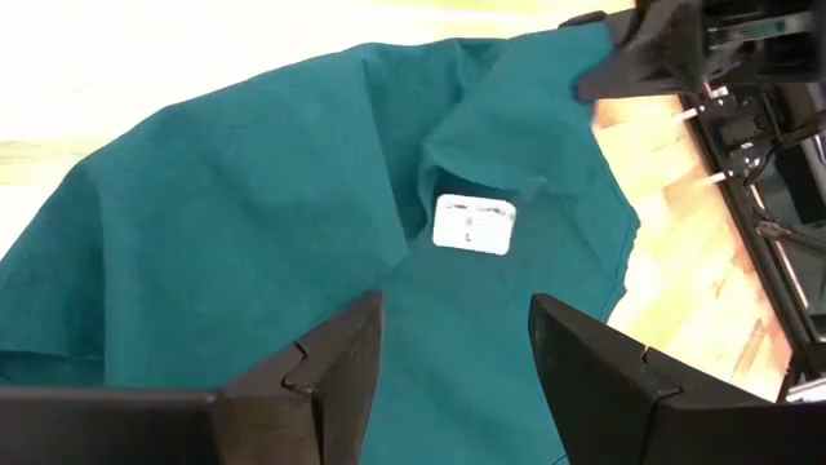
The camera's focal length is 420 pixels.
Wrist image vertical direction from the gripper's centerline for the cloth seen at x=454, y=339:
down
